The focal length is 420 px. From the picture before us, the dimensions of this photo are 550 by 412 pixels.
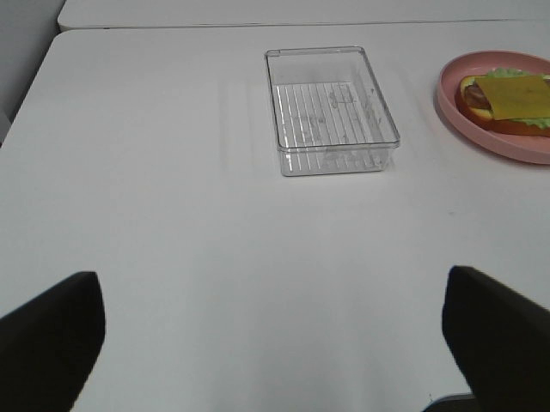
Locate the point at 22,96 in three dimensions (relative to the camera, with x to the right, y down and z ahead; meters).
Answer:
(-0.350, -0.127, 0.599)

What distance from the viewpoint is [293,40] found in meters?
0.67

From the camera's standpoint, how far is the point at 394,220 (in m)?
0.44

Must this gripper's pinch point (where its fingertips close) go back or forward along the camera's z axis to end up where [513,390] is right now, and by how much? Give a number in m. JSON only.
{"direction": "back", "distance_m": 0.029}

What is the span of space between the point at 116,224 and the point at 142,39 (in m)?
0.35

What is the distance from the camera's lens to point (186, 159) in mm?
497

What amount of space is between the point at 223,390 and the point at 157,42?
52.1 centimetres

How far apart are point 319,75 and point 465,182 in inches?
9.57

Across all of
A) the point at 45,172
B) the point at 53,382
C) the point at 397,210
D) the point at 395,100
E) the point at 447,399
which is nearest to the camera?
the point at 53,382

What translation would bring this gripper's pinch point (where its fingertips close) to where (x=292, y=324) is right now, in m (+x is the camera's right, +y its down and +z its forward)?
(0.017, 0.087, 0.245)

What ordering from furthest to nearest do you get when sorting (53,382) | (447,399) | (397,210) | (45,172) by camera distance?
(45,172) → (397,210) → (447,399) → (53,382)

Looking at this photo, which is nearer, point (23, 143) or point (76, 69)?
point (23, 143)

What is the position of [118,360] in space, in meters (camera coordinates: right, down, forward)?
(-0.126, 0.140, 0.347)

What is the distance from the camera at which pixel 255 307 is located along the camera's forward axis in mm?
377

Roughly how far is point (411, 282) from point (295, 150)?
6.78 inches

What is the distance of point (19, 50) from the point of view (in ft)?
1.97

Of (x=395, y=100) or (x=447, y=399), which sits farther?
(x=395, y=100)

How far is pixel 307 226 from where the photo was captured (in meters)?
0.44

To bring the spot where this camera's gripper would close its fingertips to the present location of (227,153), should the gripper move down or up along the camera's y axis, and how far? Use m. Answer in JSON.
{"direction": "up", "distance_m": 0.072}

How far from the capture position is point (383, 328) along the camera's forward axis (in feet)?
1.20

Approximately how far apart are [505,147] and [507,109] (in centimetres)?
5.9

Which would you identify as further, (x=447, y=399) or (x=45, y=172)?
(x=45, y=172)

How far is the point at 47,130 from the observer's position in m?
0.53

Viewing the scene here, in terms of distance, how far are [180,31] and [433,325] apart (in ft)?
1.84

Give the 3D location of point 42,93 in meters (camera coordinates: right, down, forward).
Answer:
(-0.309, -0.126, 0.574)

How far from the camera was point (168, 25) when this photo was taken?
690mm

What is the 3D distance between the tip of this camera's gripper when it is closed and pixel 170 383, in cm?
26.0
